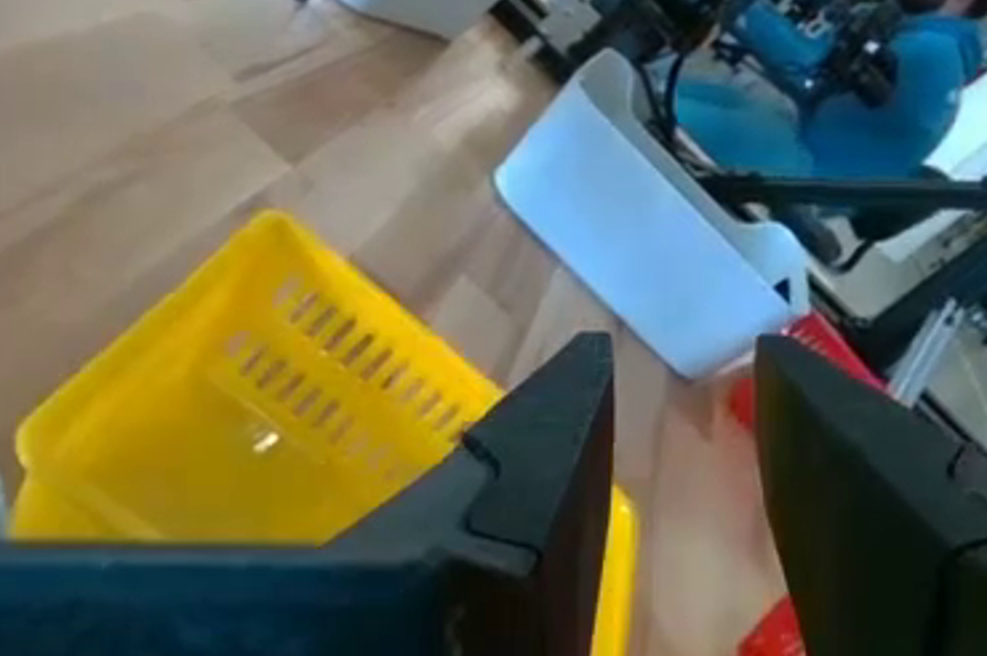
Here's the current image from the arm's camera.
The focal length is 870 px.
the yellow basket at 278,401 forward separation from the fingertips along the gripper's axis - 14.1 centimeters.
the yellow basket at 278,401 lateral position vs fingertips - Left: 11.9 centimeters.
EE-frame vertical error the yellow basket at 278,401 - Down: 9.0 centimeters.
